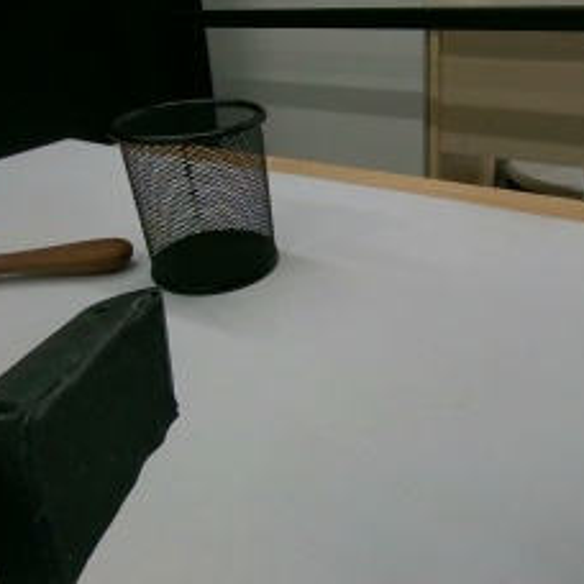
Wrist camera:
Input: Can you estimate how long the cup at pixel (190, 142) is?
[a] 44.6 cm [b] 23.7 cm [c] 12.6 cm
Output: [c] 12.6 cm
Input: hey which is further back, the cup at pixel (190, 142) or the handle at pixel (96, 257)
[a] the handle [b] the cup
Output: [a] the handle
Input: I'm curious how wide the cup at pixel (190, 142) is.
[a] 1.2 cm [b] 7.4 cm [c] 4.0 cm [d] 2.2 cm
Output: [b] 7.4 cm
Input: Not the pixel distance, the real one: how far is the handle at pixel (96, 257) from the cup at pixel (190, 142)?
[a] 11.8 cm [b] 18.3 cm
Output: [a] 11.8 cm
